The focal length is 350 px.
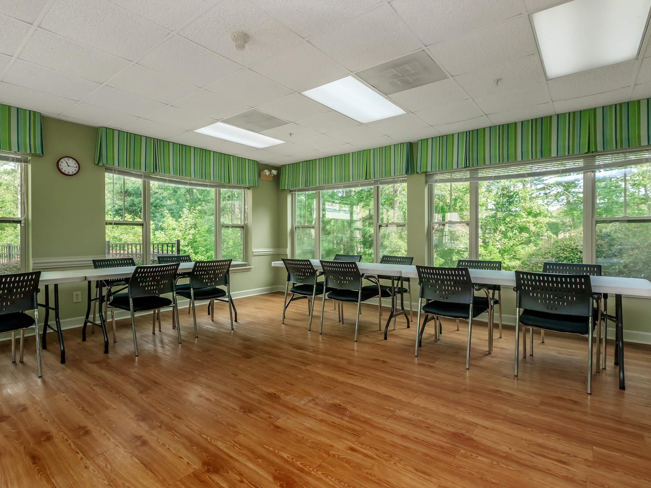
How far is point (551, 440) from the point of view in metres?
2.03

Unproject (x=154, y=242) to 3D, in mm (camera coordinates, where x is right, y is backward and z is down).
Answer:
(-2661, -5295, -17)

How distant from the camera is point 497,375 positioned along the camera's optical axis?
298cm

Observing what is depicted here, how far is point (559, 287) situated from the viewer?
2751mm

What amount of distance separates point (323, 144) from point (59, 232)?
12.7 feet

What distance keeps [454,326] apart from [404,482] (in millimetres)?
3273

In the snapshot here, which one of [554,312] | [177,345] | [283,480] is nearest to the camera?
[283,480]

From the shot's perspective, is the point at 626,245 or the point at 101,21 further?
the point at 626,245

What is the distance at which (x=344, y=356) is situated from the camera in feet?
11.2

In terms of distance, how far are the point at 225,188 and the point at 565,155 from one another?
5.19 metres

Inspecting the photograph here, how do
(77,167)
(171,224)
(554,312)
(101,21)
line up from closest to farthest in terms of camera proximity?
1. (101,21)
2. (554,312)
3. (77,167)
4. (171,224)

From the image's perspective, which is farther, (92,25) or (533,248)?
(533,248)

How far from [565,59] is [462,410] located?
2973mm

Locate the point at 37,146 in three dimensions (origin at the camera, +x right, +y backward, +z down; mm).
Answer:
(-3383, -3949, -1146)

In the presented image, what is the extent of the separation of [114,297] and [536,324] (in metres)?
3.96

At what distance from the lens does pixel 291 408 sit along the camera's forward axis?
2344mm

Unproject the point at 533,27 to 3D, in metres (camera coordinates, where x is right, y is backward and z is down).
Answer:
(1.47, -2.54, -1.54)

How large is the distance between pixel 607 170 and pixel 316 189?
4.40 metres

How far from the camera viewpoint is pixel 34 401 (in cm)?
235

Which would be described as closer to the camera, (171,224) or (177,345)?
(177,345)

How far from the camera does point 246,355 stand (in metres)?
3.37

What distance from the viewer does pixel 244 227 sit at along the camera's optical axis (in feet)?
22.2

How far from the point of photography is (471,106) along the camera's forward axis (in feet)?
13.3
